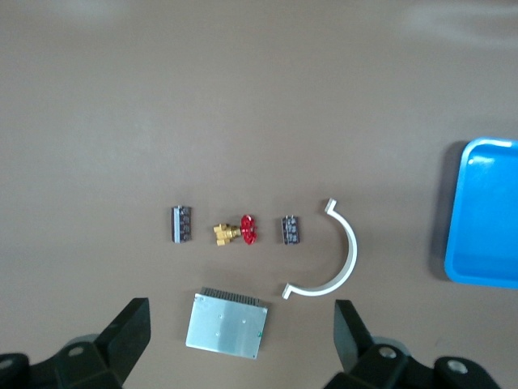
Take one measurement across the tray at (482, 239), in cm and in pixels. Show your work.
Actual size ≈ 26.4 cm
Edge pixels: (481, 138), (481, 284)
Size in pixels = 284 - 138 = 146 px
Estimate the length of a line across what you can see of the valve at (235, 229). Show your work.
Actual size ≈ 7.4 cm
Edge pixels: (214, 230), (255, 229)
Size in pixels = √((255 - 214)² + (230 - 229)²) = 41 px
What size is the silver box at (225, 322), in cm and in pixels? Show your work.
Actual size ≈ 12.8 cm
Edge pixels: (191, 315), (262, 330)
Size in pixels = √((262 - 191)² + (330 - 315)²) = 73 px
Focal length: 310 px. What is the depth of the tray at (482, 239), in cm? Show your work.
Distance from the camera = focal length × actual size / size in pixels = 310 × 26.4 / 146 = 56.1 cm
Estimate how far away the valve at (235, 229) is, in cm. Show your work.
Distance from the camera = focal length × actual size / size in pixels = 310 × 7.4 / 41 = 56.0 cm
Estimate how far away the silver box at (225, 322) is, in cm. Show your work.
Distance from the camera = focal length × actual size / size in pixels = 310 × 12.8 / 73 = 54.4 cm
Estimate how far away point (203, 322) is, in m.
0.551
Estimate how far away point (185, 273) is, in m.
0.582
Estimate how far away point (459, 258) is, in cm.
58.7
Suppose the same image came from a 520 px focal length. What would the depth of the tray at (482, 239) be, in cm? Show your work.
Distance from the camera = focal length × actual size / size in pixels = 520 × 26.4 / 146 = 94.0 cm
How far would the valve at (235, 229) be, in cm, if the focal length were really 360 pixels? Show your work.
Distance from the camera = focal length × actual size / size in pixels = 360 × 7.4 / 41 = 65.0 cm
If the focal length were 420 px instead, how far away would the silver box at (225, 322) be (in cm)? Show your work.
Distance from the camera = focal length × actual size / size in pixels = 420 × 12.8 / 73 = 73.6 cm
